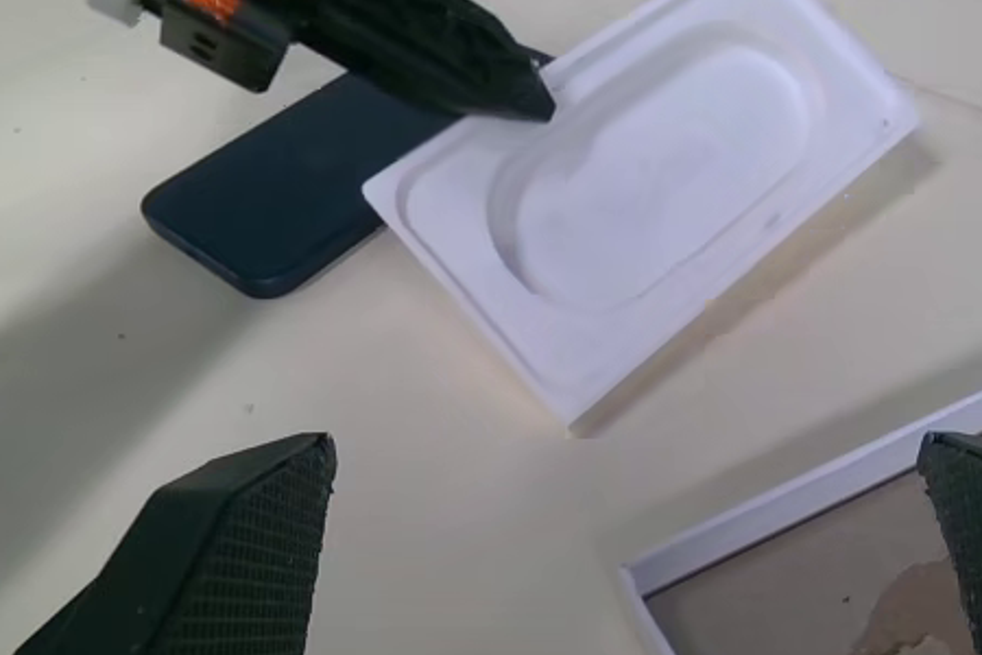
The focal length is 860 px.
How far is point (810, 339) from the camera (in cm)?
23.5
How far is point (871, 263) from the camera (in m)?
0.25
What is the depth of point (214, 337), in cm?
27.0
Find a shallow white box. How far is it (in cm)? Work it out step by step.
Location: (723, 110)
Endpoints: (559, 59), (743, 273)
Size in the image = √((743 − 559)² + (273 − 59)²) = 282 px
True size ≈ 8.5 cm
Depth = focal length × true size / size in the image = 860 × 8.5 / 282 = 25.9 cm
